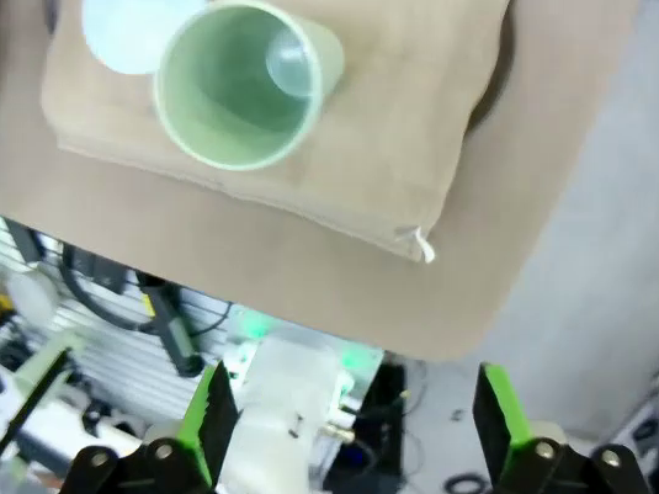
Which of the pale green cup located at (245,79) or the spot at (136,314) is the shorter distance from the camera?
The pale green cup located at (245,79)

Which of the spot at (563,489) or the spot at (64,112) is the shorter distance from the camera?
The spot at (563,489)

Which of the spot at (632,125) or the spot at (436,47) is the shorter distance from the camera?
The spot at (436,47)

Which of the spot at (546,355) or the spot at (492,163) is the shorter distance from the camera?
The spot at (492,163)

